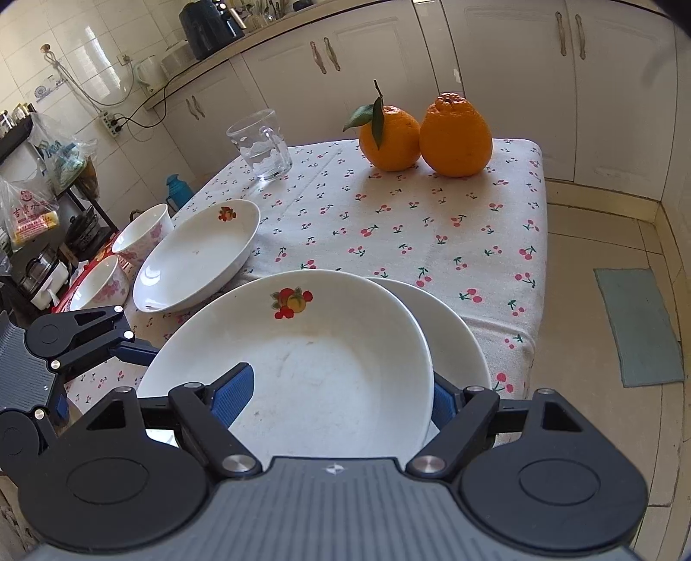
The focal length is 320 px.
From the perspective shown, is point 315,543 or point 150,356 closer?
point 315,543

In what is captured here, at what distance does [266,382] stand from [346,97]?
119.5cm

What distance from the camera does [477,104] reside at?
84.2 centimetres

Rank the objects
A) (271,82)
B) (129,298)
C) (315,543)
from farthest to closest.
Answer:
(271,82)
(129,298)
(315,543)

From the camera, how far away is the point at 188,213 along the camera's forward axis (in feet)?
1.669

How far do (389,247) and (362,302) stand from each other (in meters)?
0.136

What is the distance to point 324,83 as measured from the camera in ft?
3.396

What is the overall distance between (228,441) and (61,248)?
161.0cm

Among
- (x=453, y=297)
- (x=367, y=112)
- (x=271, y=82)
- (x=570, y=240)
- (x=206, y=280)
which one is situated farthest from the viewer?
(x=271, y=82)

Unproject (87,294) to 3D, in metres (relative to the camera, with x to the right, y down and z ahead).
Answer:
(-0.385, -0.003, 0.395)

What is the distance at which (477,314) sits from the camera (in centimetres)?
21.1

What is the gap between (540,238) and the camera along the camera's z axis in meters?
0.237

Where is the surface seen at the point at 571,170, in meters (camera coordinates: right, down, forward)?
(0.817, -0.434, 0.824)

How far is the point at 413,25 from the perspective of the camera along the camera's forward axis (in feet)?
2.330

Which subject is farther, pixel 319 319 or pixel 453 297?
pixel 453 297

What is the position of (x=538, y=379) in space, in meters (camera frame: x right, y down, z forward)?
(0.490, 0.199, 0.643)

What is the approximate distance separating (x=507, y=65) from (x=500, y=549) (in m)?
1.095

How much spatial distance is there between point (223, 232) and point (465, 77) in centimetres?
91.4

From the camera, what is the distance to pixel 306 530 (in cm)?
4.0

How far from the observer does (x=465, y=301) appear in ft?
0.727

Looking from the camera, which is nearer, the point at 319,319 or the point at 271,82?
the point at 319,319

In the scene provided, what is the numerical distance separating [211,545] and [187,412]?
0.046 m

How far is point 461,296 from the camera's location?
8.88 inches
